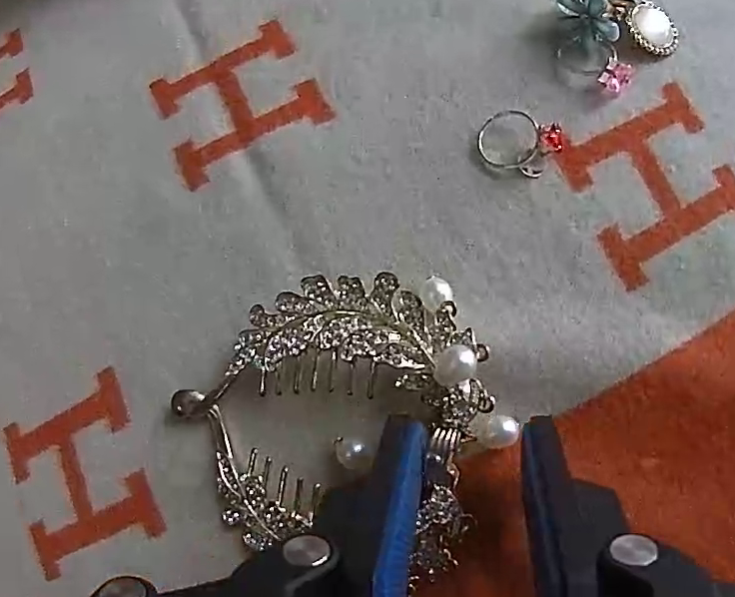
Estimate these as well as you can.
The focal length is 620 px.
Q: I'd like the distance from the camera to the rhinestone comb located at 339,337. Use centimeters.
A: In this image, the depth of the rhinestone comb located at 339,337 is roughly 14.3 cm.
Q: What's the 3D distance the rhinestone comb located at 339,337 to point 281,481 in centimeters?
A: The straight-line distance between the rhinestone comb located at 339,337 and point 281,481 is 3.6 cm.
Q: how far away is point 491,570 from the camera in this shot
Use centimeters.
A: Point 491,570 appears at a camera distance of 12.5 cm.
Q: What is the Euclidean distance between point 284,161 and point 318,18 in centimeters?
A: A straight line from point 284,161 to point 318,18 would be 5.0 cm long.
Q: What is the distance between the camera and point 618,440 in centimeters?
A: The image puts point 618,440 at a depth of 12.8 cm.
Q: From the camera, how far is point 485,303 in centimeters?
A: Seen from the camera, point 485,303 lies at a depth of 14.2 cm.
Q: how about point 284,161, is it farther than 30 cm from the camera
A: No
Q: Point 318,18 and point 627,223: which of them is farther from the lens?
A: Of point 318,18 and point 627,223, the more distant from the viewpoint is point 318,18.
